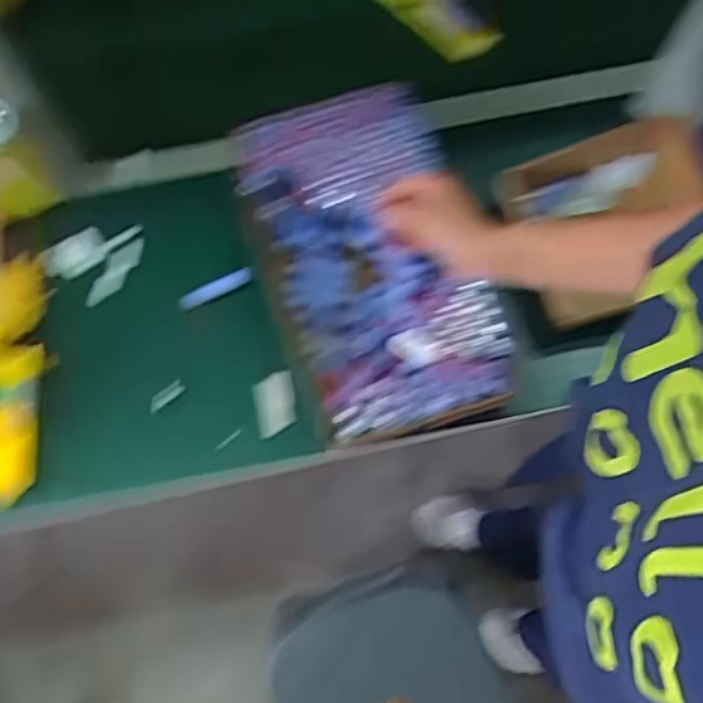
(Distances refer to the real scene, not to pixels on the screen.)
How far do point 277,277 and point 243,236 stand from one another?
0.07 meters

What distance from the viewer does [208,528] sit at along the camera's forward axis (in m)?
1.53

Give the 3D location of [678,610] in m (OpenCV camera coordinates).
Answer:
(0.163, 0.129, 0.350)

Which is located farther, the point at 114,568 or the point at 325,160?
the point at 114,568

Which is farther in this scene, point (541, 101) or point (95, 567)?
point (95, 567)

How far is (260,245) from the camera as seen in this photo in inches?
34.29

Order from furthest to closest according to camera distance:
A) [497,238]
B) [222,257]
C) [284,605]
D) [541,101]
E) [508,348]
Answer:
[284,605] → [541,101] → [222,257] → [508,348] → [497,238]

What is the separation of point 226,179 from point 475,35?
1.575 feet

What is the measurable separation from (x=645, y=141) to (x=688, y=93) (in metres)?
0.07

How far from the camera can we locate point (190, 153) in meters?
0.94

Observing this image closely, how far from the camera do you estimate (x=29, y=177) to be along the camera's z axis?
0.85 meters

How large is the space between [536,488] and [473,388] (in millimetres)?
126

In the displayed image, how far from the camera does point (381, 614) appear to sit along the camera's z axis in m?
0.96

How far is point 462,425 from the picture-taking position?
830 mm

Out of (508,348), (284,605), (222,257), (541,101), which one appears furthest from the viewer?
(284,605)

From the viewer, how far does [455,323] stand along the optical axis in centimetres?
79.7

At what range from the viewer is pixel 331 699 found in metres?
0.93

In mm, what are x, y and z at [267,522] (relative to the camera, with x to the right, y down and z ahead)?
(-187, 381, 1573)

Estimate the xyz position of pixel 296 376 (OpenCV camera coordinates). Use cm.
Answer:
(-6.3, 2.8, 80.9)

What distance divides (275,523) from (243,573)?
0.14m

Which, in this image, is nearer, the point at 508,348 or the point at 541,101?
the point at 508,348

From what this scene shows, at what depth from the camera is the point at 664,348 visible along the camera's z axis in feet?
1.34

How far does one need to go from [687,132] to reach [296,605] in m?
1.07
